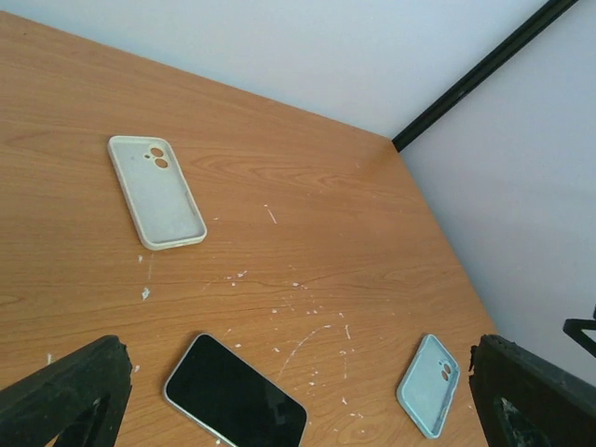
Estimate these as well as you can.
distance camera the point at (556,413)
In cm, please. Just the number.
6.3

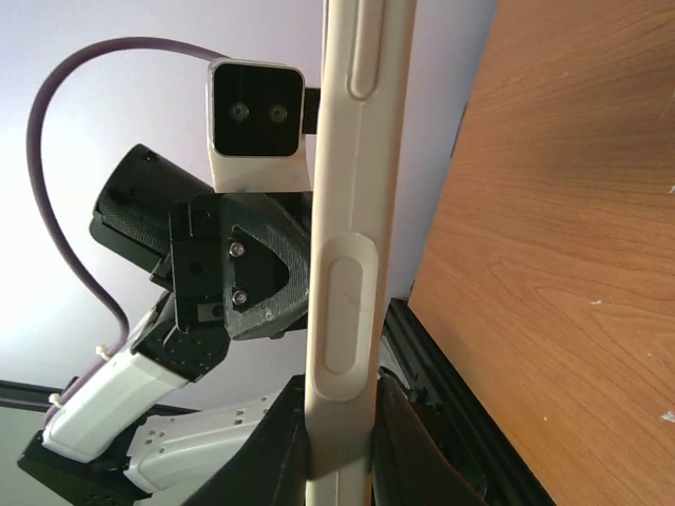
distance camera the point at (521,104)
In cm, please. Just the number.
43.0

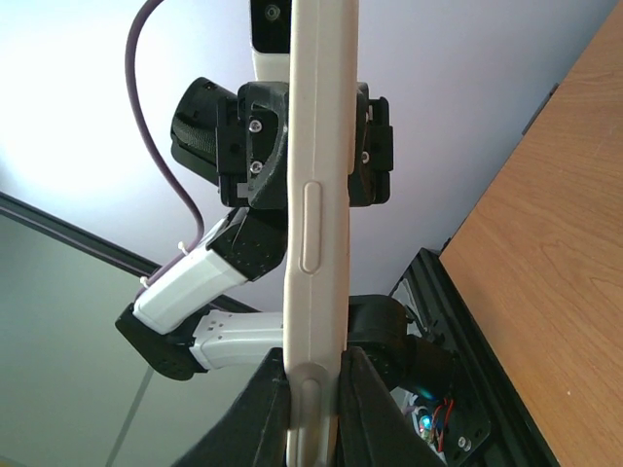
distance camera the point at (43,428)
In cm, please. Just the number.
104.5

